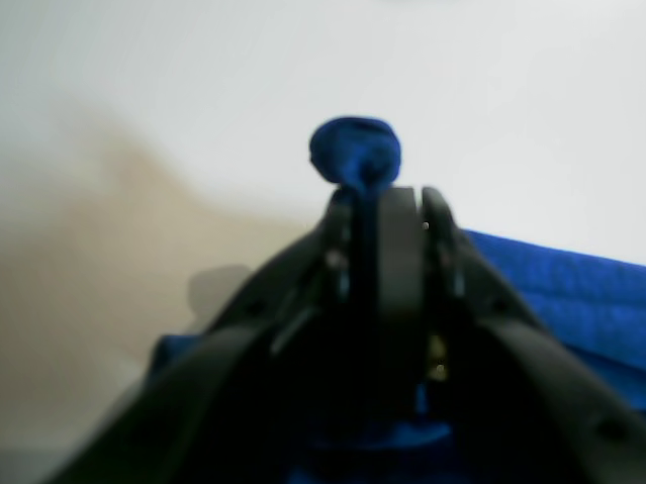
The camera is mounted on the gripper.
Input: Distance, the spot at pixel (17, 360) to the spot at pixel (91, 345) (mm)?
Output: 23 mm
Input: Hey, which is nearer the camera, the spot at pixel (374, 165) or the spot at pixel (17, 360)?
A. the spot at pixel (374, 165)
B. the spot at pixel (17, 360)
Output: A. the spot at pixel (374, 165)
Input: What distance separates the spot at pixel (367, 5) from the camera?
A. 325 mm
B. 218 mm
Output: B. 218 mm
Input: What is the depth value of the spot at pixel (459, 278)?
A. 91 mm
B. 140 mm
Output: A. 91 mm
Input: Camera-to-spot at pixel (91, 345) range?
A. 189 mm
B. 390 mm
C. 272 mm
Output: A. 189 mm
